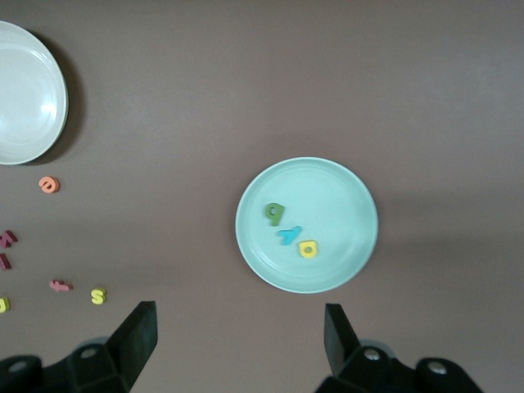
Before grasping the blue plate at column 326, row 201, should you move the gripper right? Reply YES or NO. YES.
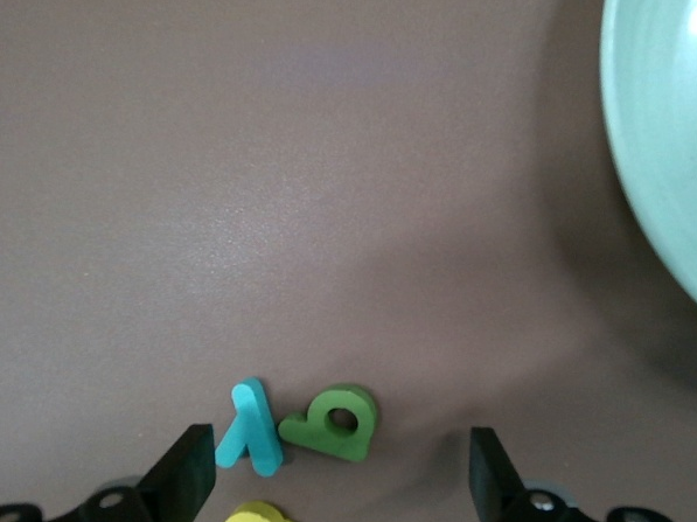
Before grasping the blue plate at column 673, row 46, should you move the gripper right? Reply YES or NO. YES.
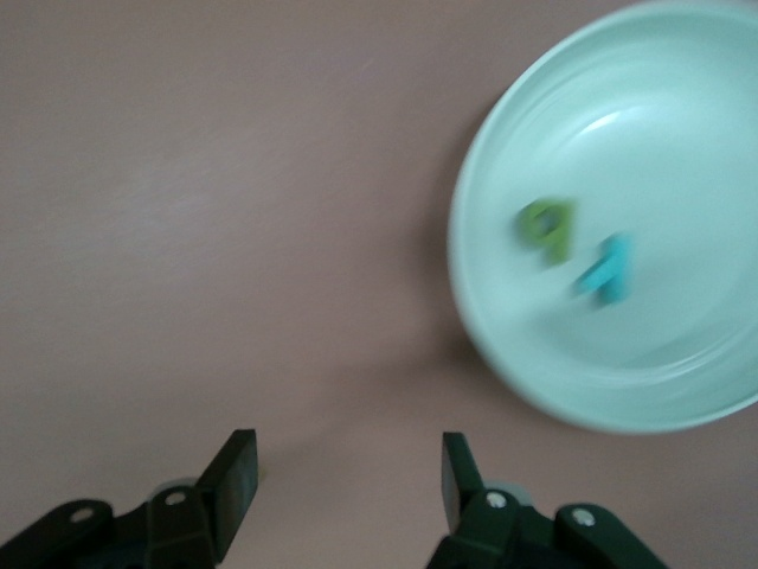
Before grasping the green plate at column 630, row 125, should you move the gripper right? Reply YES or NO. YES.
